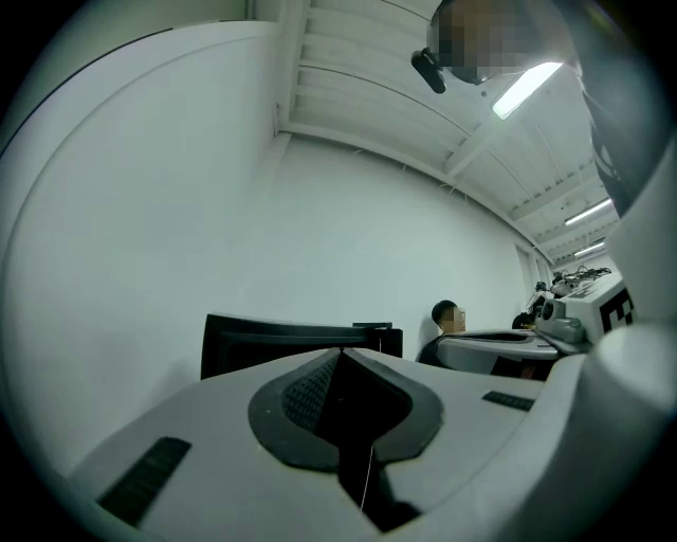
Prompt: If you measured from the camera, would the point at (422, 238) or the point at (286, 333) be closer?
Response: The point at (286, 333) is the nearer one.

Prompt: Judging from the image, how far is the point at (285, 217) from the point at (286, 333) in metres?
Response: The distance is about 1.04 m.

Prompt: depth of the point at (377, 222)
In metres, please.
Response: I'd say 1.30 m.

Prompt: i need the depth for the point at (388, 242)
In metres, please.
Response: Looks like 1.28 m.

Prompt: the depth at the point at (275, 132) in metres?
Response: 1.21 m, roughly.

